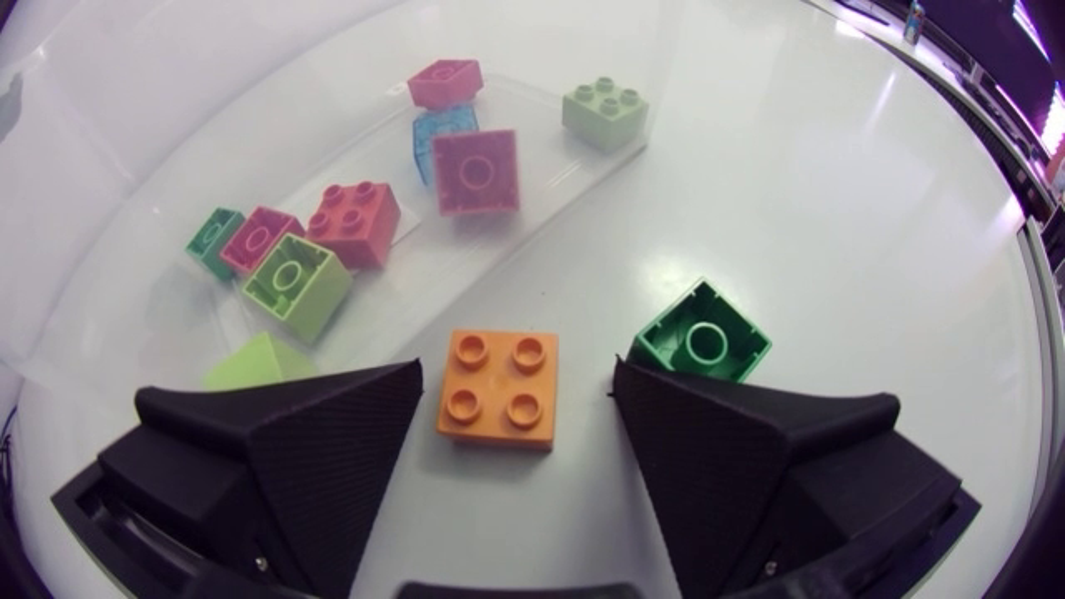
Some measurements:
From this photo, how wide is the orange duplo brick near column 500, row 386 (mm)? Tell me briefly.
Somewhere near 31 mm.

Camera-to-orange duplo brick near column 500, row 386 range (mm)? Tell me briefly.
About 99 mm.

